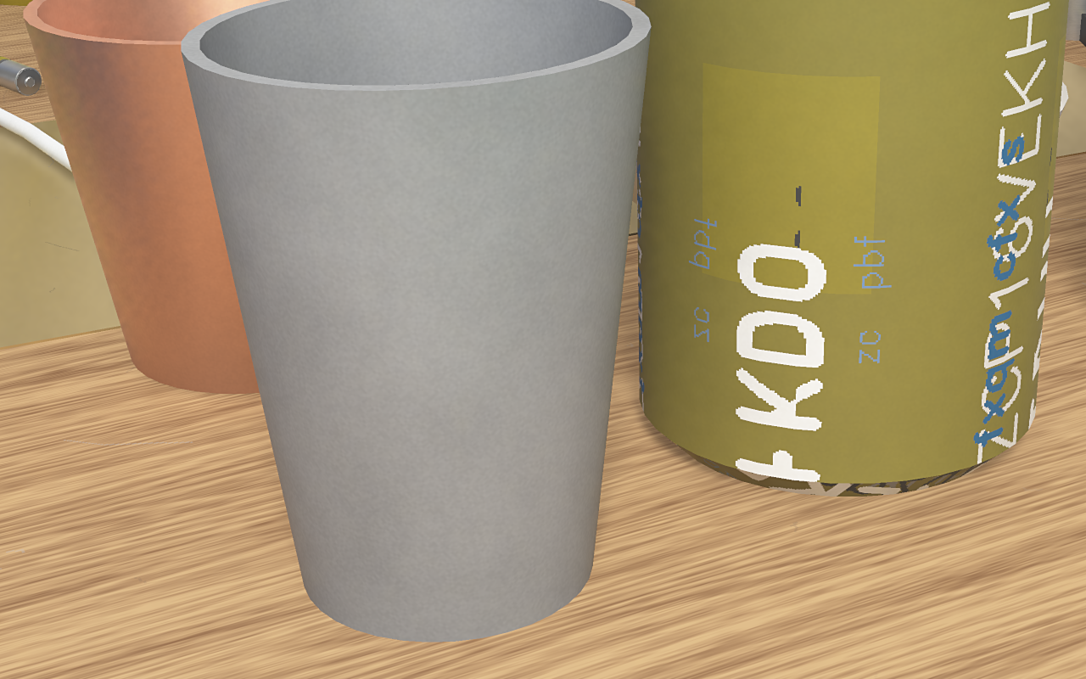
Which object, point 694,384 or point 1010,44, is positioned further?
point 694,384

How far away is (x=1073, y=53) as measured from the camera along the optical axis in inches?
26.64

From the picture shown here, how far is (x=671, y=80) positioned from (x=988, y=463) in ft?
0.341

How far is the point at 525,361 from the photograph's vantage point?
0.293m

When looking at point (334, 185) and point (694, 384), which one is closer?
point (334, 185)

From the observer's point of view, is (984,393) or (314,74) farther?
(984,393)

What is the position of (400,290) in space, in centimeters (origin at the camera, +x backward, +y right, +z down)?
(-28.2, -2.2, -0.8)

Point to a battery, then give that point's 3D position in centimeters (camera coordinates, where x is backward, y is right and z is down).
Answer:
[19,77], at (-66.2, -19.0, -9.5)

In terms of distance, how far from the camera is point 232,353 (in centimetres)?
40.8

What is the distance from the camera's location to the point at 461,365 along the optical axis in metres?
0.289

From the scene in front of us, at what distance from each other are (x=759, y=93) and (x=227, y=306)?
0.136m

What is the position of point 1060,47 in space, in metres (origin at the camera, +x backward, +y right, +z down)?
(-0.343, 0.098, -0.055)

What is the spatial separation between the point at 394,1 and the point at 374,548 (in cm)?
10.1

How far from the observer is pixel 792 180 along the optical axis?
0.332 m

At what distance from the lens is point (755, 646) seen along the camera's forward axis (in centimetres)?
31.1

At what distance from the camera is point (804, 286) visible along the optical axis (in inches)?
13.33

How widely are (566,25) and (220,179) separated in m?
0.072

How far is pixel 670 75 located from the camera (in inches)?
13.48
